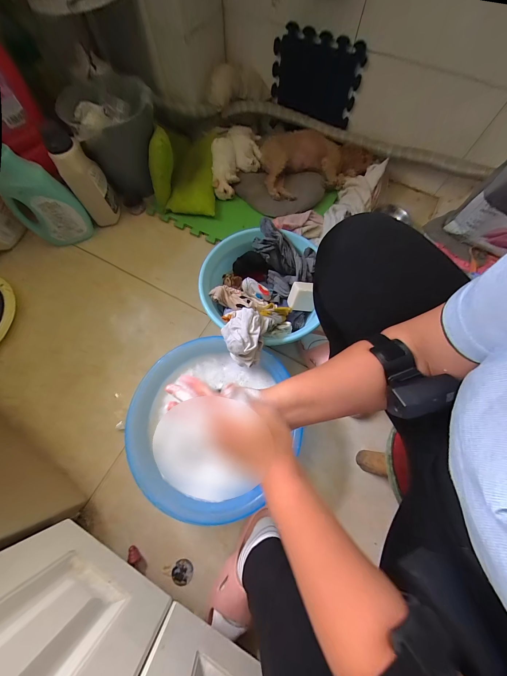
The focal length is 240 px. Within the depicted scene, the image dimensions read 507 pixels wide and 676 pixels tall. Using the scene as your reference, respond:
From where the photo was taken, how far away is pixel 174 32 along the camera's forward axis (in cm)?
73.5

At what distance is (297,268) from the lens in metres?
0.69

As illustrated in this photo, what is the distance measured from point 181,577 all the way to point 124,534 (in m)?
0.15

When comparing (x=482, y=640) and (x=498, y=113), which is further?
(x=498, y=113)

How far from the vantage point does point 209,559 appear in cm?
51.7

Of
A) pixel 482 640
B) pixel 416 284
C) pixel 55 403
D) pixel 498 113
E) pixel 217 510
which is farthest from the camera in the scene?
pixel 498 113

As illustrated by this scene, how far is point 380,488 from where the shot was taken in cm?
56.2

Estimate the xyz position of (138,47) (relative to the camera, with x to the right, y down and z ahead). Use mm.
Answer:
(-391, -993, 833)

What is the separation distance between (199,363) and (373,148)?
95.5 centimetres

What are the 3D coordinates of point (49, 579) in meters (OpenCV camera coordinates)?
(-0.287, 0.340, 0.343)

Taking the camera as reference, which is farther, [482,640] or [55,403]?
[55,403]

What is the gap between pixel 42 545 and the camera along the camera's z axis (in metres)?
0.38

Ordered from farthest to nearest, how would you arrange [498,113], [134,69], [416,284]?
[134,69] > [498,113] > [416,284]

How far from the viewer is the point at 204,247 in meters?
0.83

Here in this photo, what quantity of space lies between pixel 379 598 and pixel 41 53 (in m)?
1.31

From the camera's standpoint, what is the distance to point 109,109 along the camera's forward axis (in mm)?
702

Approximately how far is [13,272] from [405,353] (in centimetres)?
109.2

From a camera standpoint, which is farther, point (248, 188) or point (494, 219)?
point (248, 188)

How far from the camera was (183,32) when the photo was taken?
0.73 meters

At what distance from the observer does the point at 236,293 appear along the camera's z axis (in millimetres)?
663

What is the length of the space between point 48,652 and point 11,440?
50.8cm

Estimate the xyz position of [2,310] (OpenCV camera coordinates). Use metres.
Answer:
(-0.743, -0.082, 0.720)

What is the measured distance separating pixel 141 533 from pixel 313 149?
122.3 centimetres
